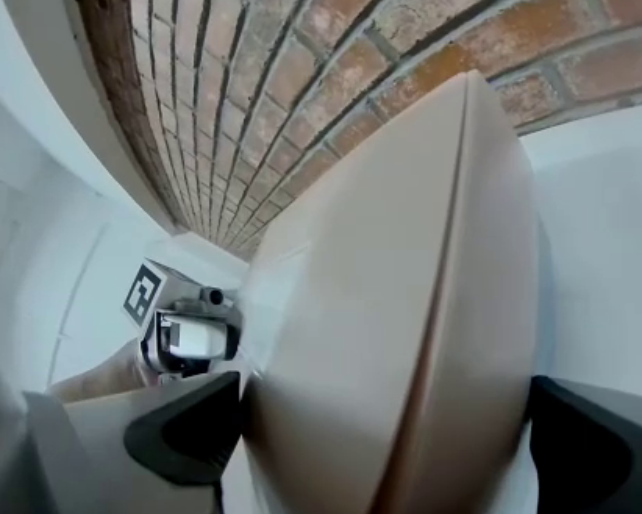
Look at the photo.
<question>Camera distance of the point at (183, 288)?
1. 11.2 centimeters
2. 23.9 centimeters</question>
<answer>2. 23.9 centimeters</answer>
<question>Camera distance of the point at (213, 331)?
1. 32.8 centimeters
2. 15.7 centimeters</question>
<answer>2. 15.7 centimeters</answer>
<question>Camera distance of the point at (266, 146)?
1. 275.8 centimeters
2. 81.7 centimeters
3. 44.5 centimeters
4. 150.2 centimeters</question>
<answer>3. 44.5 centimeters</answer>
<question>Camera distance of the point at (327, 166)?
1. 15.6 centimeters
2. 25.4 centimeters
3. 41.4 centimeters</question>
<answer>3. 41.4 centimeters</answer>
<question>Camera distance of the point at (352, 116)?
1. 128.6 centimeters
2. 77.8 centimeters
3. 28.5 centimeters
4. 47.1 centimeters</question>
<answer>3. 28.5 centimeters</answer>
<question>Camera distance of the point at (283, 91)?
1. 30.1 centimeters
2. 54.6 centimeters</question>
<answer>1. 30.1 centimeters</answer>
